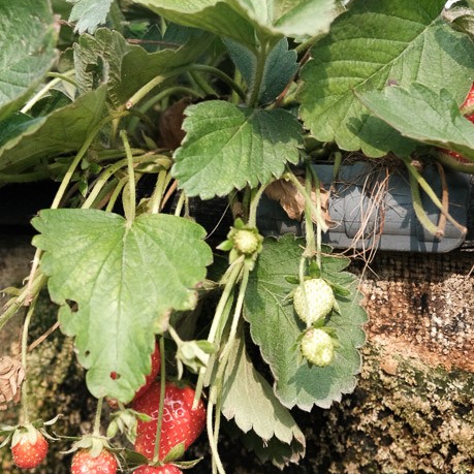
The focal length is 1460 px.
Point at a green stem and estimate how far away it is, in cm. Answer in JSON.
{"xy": [218, 324], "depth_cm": 63.9}
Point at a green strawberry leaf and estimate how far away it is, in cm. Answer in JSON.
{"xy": [119, 286], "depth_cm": 61.5}
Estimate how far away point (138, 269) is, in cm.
61.9
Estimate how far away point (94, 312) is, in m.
0.609
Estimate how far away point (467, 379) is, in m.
0.670
